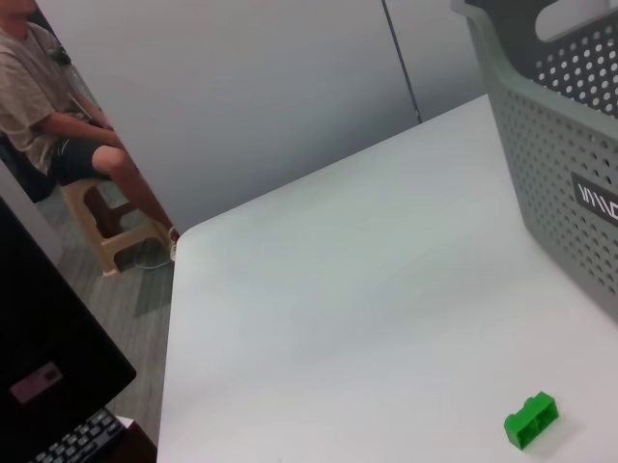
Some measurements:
If a cord tied at the lens exactly reached the seated person seen at (49, 107), would it be too short for the block seen at (531, 421)? -> no
In a camera frame with z pointing forward, is the z-offset from the seated person seen at (49, 107) to the block seen at (531, 421) positive or negative? -> negative
If a cover slid in from the right edge of the image, would the seated person seen at (49, 107) be hidden before or after the block seen at (531, 421)? -> after
The gripper is over the seated person seen at (49, 107) and must go to the block seen at (531, 421). Which way across the image should it move, left or right? -> right
